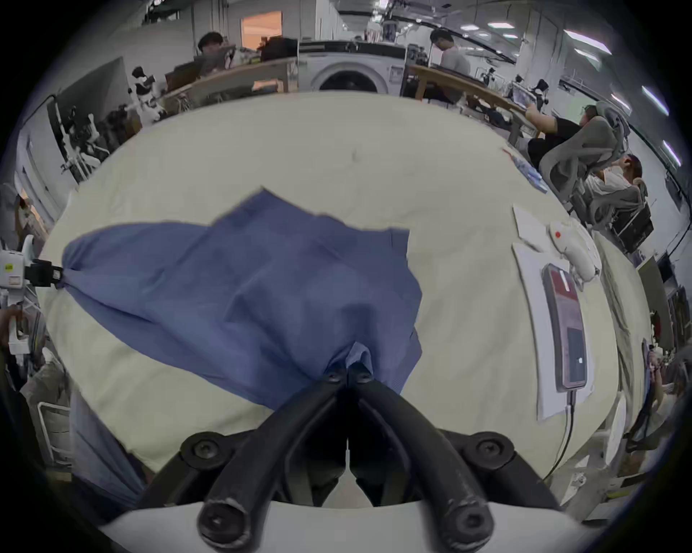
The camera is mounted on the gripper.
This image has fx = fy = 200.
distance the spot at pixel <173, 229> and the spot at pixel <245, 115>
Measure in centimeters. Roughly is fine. 51 cm
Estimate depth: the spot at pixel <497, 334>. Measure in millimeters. 149 mm
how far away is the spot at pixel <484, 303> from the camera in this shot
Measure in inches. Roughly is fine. 6 in
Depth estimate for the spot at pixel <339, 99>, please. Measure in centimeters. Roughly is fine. 54 cm
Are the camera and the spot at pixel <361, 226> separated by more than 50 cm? nope
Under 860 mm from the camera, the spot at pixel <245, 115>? yep
